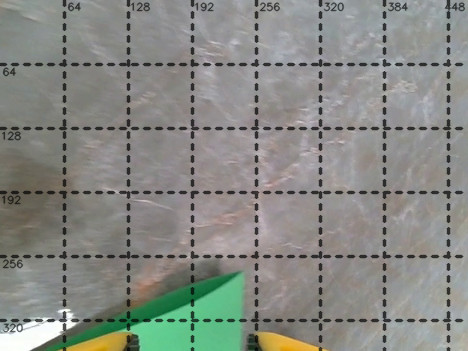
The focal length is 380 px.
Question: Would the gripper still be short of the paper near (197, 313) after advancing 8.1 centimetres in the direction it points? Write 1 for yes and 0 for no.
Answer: 0

